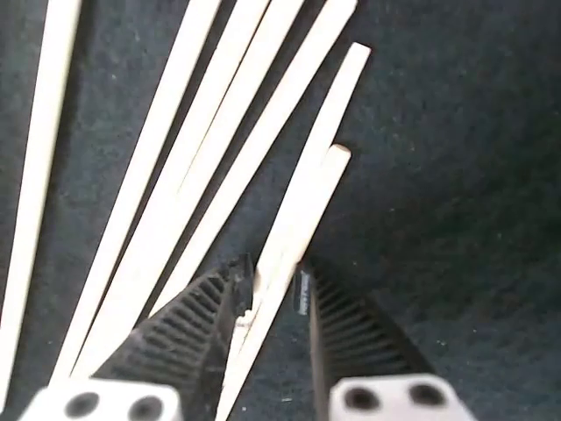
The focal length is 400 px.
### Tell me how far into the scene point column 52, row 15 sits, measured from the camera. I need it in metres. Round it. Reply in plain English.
I'd estimate 0.10m.

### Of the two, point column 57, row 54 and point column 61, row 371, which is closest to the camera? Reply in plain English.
Going with point column 57, row 54.

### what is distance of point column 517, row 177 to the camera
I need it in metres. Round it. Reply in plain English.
Depth: 0.11m.

